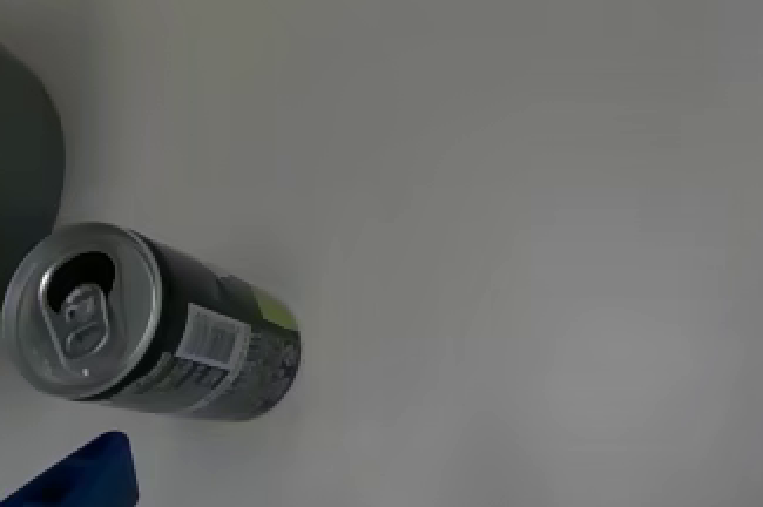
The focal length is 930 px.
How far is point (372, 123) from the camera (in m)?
0.385
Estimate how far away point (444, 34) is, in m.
0.390
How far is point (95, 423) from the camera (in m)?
0.370
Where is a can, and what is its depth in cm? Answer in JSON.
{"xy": [151, 325], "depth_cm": 26.6}
